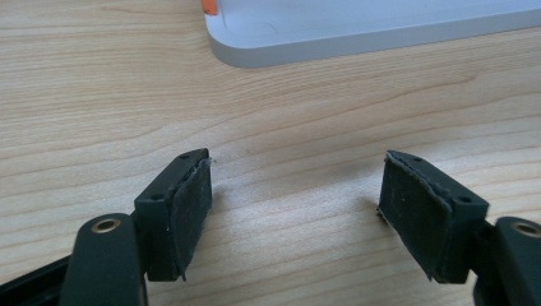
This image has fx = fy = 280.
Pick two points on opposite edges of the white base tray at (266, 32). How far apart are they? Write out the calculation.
True span ≈ 15.5 cm
Opposite edges: (209, 33), (486, 33)
Apparent span = 486 - 209 = 277 px
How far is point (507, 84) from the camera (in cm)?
14.0
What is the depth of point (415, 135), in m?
0.12
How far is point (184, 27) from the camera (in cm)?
15.7
